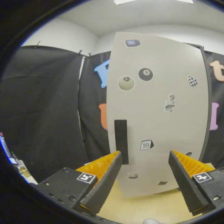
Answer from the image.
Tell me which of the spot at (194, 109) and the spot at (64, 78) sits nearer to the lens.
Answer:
the spot at (194, 109)
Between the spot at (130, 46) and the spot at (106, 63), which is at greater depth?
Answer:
the spot at (106, 63)
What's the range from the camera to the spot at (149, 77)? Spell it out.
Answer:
twenty-five centimetres
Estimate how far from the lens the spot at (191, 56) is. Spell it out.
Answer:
twenty-four centimetres
